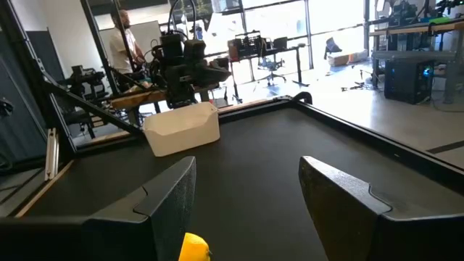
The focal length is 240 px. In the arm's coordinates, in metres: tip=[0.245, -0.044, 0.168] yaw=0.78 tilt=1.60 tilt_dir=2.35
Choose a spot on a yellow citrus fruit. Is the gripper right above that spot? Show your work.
Yellow citrus fruit: pixel (197, 249)
Where the gripper would land: below the picture
Error right in the picture ≈ -0.073 m
Error up in the picture ≈ 0.102 m
Picture right, in the arm's axes = (cos(yaw), sin(yaw)) = (cos(0.78), sin(0.78)) = (0.711, 0.703)
Picture up, in the arm's axes = (-sin(yaw), cos(yaw)) = (-0.703, 0.711)
Move = error right × picture right + error up × picture up = -0.073 × (0.711, 0.703) + 0.102 × (-0.703, 0.711) = (-0.124, 0.021) m
Goal = tip + move = (0.245, -0.044) + (-0.124, 0.021) = (0.121, -0.023) m
Distance to move = √((-0.124)² + 0.021²) = 0.126 m
Lined up (within 0.02 m)? 0.126 ≥ 0.02, so no
